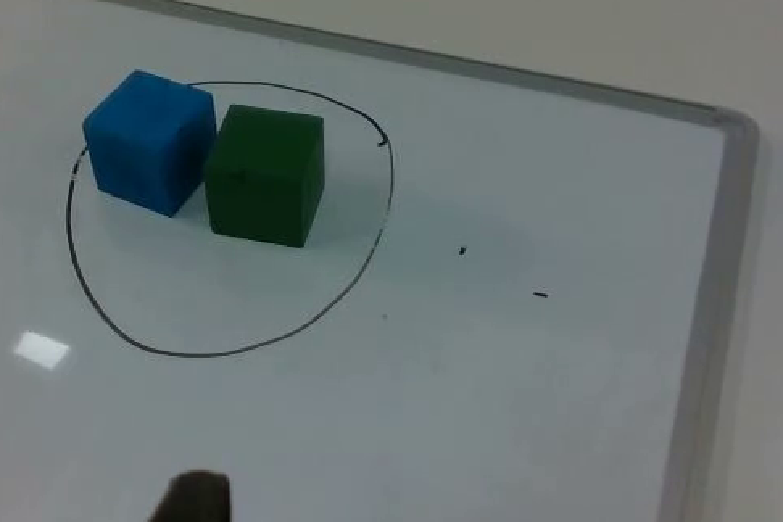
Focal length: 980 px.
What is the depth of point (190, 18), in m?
0.64
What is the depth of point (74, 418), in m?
0.44
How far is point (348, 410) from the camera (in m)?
0.44
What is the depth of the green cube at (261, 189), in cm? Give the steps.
Real size ≈ 6.7 cm
Endpoints: (253, 240), (275, 110)
Apparent size = √((275 − 253)² + (240 − 110)²) = 132 px
Depth = focal length × real size / apparent size = 980 × 6.7 / 132 = 49.7 cm
